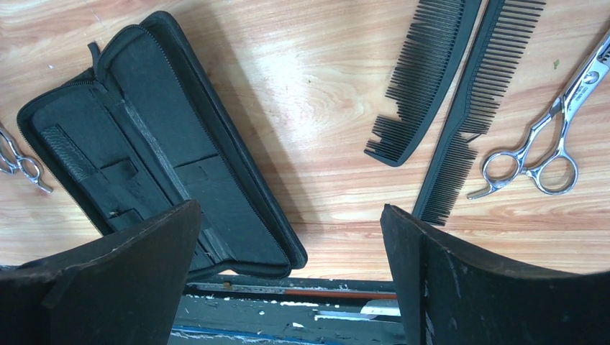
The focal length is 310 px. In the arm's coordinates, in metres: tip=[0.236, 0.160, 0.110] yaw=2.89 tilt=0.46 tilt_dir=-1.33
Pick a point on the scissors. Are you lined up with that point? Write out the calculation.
Scissors: pixel (590, 75)
Where the gripper would land: (324, 137)
Offset right in the image ≈ 0.153 m
Offset up in the image ≈ 0.051 m
Image right, in the arm's axes = (cos(yaw), sin(yaw)) = (cos(2.89), sin(2.89)) = (-0.969, 0.249)
Image up, in the arm's axes = (-sin(yaw), cos(yaw)) = (-0.249, -0.969)
Move = offset right * image right + offset up * image up = 0.153 * (-0.969, 0.249) + 0.051 * (-0.249, -0.969) = (-0.161, -0.011) m
New position = tip + move = (0.236, 0.160) + (-0.161, -0.011) = (0.075, 0.149) m
Distance to move = sqrt((-0.161)^2 + (-0.011)^2) = 0.161 m
Lined up (within 0.02 m)? 0.161 >= 0.02, so no
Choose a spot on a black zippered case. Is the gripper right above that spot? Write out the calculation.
Black zippered case: pixel (130, 133)
Where the gripper would land: (324, 137)
Offset right in the image ≈ -0.171 m
Offset up in the image ≈ -0.007 m
Image right, in the arm's axes = (cos(yaw), sin(yaw)) = (cos(2.89), sin(2.89)) = (-0.969, 0.249)
Image up, in the arm's axes = (-sin(yaw), cos(yaw)) = (-0.249, -0.969)
Move = offset right * image right + offset up * image up = -0.171 * (-0.969, 0.249) + (-0.007) * (-0.249, -0.969) = (0.167, -0.036) m
New position = tip + move = (0.236, 0.160) + (0.167, -0.036) = (0.403, 0.124) m
Distance to move = sqrt(0.167^2 + (-0.036)^2) = 0.171 m
Lined up (within 0.02 m)? 0.171 >= 0.02, so no
